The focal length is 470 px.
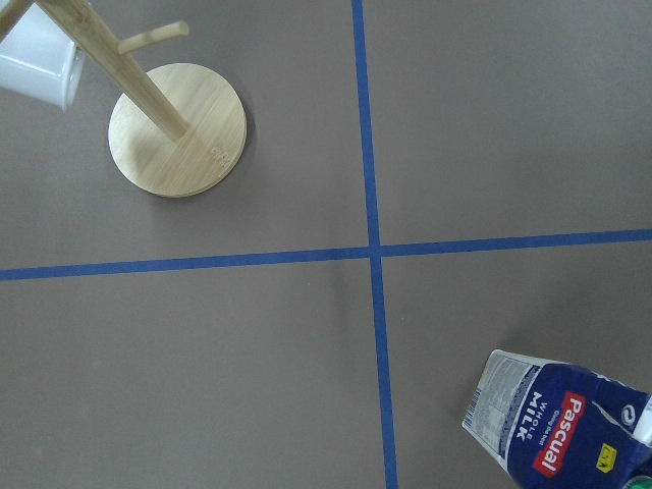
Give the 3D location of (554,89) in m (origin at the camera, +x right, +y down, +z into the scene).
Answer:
(0.208, -0.144, 0.431)

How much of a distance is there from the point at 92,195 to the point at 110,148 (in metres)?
0.047

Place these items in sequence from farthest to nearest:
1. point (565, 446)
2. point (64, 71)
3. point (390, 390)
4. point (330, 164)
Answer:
point (330, 164)
point (390, 390)
point (64, 71)
point (565, 446)

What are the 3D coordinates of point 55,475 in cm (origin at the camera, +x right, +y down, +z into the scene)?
(-23.0, 19.4, 40.1)

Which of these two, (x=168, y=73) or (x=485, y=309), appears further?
(x=168, y=73)

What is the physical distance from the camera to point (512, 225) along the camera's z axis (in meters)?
0.415

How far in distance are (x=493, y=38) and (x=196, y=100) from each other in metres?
0.281

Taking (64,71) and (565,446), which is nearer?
(565,446)

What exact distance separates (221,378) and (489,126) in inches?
12.82

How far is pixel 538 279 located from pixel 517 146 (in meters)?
0.120

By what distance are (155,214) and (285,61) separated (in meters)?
0.187

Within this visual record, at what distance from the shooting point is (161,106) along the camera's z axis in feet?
1.222

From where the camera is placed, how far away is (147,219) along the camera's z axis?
0.430m

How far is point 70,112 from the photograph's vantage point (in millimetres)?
450

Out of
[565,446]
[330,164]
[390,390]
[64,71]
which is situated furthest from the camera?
[330,164]

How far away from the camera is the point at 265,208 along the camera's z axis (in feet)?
1.401

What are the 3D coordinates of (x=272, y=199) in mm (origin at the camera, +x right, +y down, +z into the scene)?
(-49, -43, 428)

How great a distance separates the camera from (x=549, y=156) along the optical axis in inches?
16.63

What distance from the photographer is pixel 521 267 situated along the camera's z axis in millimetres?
409

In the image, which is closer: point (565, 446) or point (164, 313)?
point (565, 446)

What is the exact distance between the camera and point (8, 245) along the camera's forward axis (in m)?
0.433

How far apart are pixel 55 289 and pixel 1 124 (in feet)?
0.562

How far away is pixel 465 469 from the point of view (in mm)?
388
